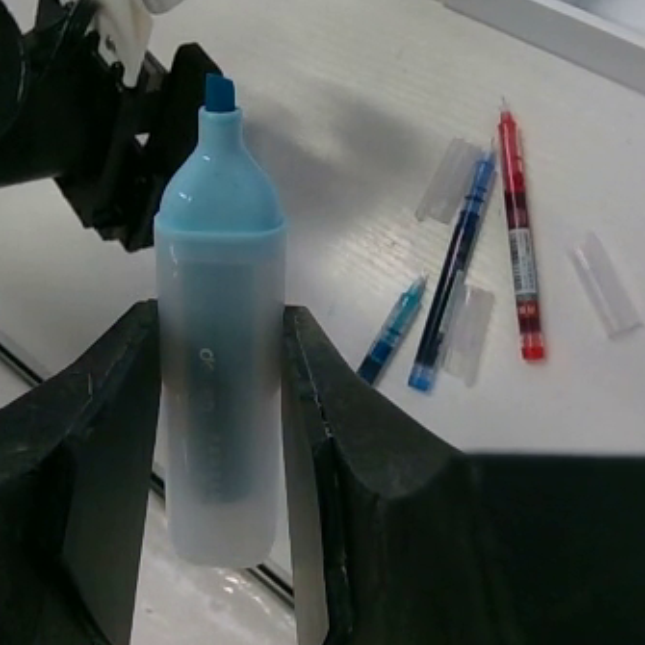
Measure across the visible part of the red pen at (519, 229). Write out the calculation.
Actual size ≈ 12.0 cm
Endpoints: (506, 104), (534, 361)
Size in the image = √((534 - 506)² + (361 - 104)²) = 259 px
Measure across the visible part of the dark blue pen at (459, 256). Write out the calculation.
Actual size ≈ 11.9 cm
Endpoints: (419, 390), (492, 147)
Size in the image = √((492 - 419)² + (390 - 147)²) = 254 px
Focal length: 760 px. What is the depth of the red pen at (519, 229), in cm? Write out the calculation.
Distance = focal length × actual size / size in the image = 760 × 12.0 / 259 = 35.2 cm
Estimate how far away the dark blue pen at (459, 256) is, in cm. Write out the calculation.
Distance = focal length × actual size / size in the image = 760 × 11.9 / 254 = 35.6 cm
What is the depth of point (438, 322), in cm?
34.6
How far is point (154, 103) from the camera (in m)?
0.299
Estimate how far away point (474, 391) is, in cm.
33.8
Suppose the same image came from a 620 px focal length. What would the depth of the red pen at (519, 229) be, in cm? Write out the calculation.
Distance = focal length × actual size / size in the image = 620 × 12.0 / 259 = 28.7 cm
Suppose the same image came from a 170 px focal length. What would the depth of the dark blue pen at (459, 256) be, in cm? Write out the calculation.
Distance = focal length × actual size / size in the image = 170 × 11.9 / 254 = 8.0 cm
